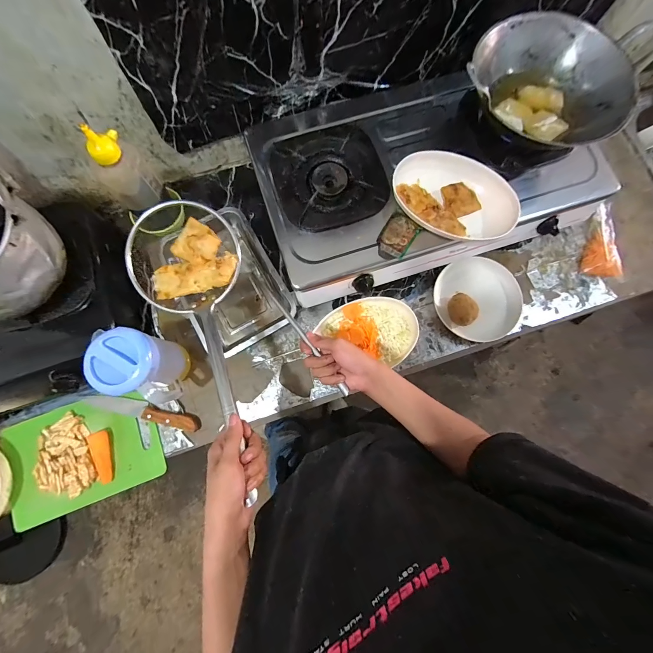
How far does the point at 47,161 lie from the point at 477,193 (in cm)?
83.5

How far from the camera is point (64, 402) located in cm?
64.4

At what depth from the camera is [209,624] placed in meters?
0.305

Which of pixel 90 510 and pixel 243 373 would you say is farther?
pixel 90 510

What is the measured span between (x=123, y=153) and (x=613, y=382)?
214.7 centimetres

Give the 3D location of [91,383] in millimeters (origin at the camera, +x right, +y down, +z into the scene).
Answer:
(-362, 88, 456)

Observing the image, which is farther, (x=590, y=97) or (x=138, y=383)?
(x=590, y=97)

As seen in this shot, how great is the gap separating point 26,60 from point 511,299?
949mm

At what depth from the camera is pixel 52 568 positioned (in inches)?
51.34

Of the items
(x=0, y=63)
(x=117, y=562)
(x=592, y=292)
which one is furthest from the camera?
(x=117, y=562)

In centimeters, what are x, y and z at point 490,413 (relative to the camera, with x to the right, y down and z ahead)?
(81.1, 43.1, 146.3)

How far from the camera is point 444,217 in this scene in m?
0.553

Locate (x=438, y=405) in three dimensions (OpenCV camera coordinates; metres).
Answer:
(0.167, 0.117, 0.439)

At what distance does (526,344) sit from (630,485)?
0.773 m

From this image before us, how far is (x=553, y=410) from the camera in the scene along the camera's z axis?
58.37 inches

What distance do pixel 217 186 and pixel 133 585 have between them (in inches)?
65.53

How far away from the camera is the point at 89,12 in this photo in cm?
41.1

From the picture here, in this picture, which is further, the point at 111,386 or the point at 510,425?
the point at 510,425

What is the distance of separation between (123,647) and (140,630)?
0.081m

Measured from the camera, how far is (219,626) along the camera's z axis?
307 mm

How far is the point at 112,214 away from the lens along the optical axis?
70.9 centimetres

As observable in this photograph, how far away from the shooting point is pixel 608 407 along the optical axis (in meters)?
1.476

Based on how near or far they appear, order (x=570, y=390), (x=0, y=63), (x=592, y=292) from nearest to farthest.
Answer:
(x=0, y=63)
(x=592, y=292)
(x=570, y=390)
